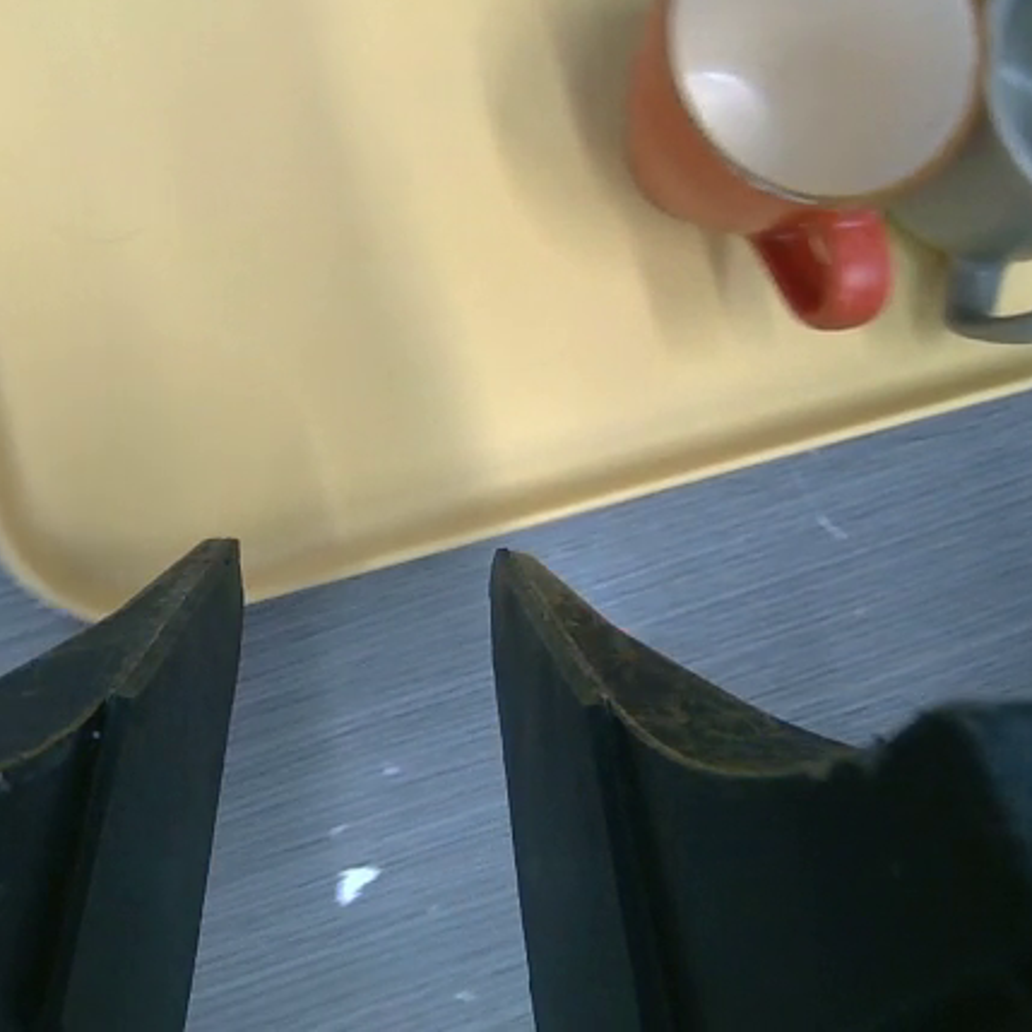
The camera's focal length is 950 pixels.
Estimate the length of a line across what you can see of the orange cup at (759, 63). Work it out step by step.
Real size ~ 6.3 cm
Endpoints: (652, 11), (948, 156)
Size in pixels = sqrt((948 - 652)**2 + (156 - 11)**2) = 330 px
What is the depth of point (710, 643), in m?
0.23
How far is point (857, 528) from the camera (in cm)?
23.2
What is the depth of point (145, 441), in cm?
21.4
